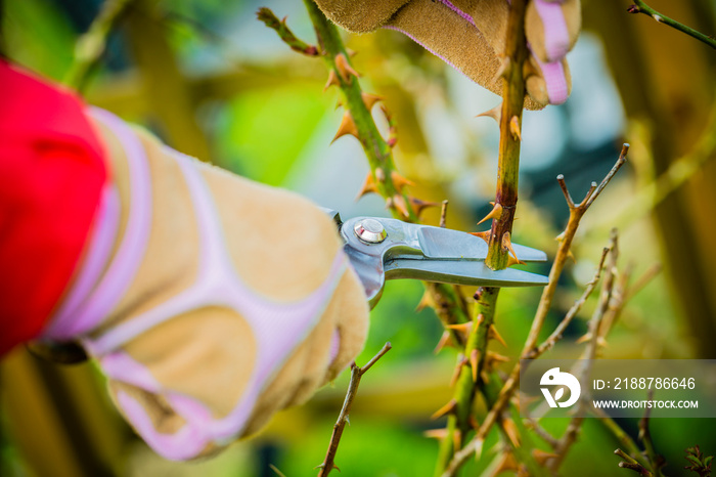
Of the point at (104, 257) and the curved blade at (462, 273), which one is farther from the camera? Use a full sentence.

Between the curved blade at (462, 273) and the point at (104, 257), the object deeper in the scene is the curved blade at (462, 273).

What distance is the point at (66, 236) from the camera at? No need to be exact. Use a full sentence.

In this image, the depth of the point at (66, 236) is roughly 181 millimetres.

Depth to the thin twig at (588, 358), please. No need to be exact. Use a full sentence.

The distance between the lens and the thin twig at (588, 358) is 310 millimetres.

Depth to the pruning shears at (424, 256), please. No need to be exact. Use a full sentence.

In this image, the depth of the pruning shears at (424, 256) is roughly 272 millimetres.

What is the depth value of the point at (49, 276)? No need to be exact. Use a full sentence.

The range from the camera to the point at (49, 276) is 182 millimetres.

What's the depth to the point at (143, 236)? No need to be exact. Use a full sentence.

Along the camera's viewing axis, the point at (143, 236) is 195 millimetres out.

